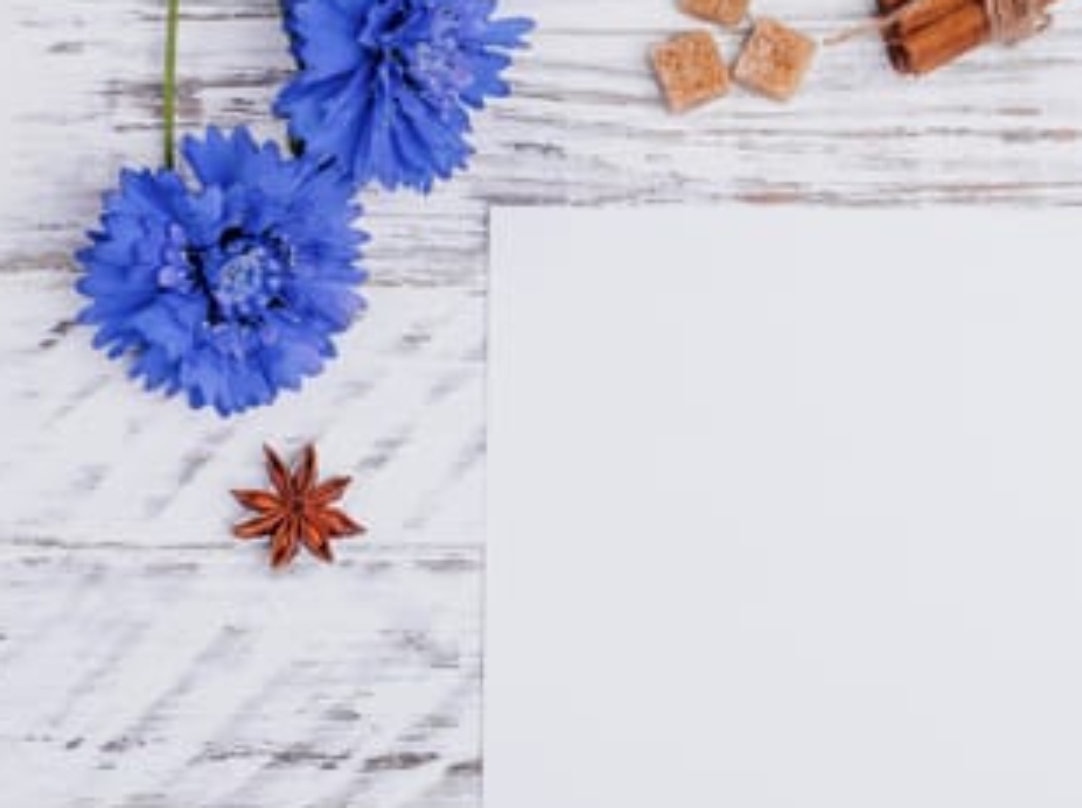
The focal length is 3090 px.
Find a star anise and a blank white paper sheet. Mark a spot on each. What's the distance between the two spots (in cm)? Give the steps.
Star anise: pixel (295, 508), depth ≈ 82.6 cm
Blank white paper sheet: pixel (824, 627), depth ≈ 83.3 cm
Gap across the image ≈ 14.5 cm
Depth gap = 83.3 - 82.6 = 0.7 cm
Total distance = sqrt(gap across the image^2 + depth gap^2) = sqrt(14.5^2 + 0.7^2) = 14.5 cm
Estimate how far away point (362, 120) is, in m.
0.786
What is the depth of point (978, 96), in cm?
83.6
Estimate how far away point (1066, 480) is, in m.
0.834
